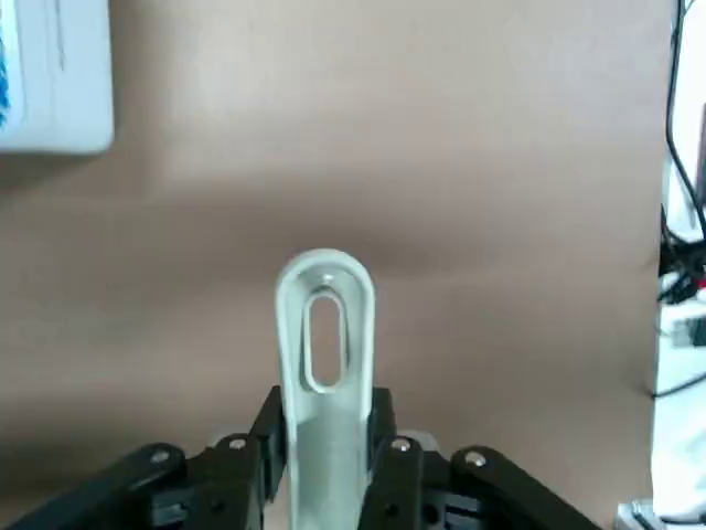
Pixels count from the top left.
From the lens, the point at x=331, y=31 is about 13.5 inches away.
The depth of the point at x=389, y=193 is 14.7 inches.
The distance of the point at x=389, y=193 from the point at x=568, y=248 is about 6.9 inches.
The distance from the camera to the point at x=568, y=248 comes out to 15.6 inches.
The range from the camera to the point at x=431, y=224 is 15.0 inches.
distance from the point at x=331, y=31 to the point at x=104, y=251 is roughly 10.4 inches
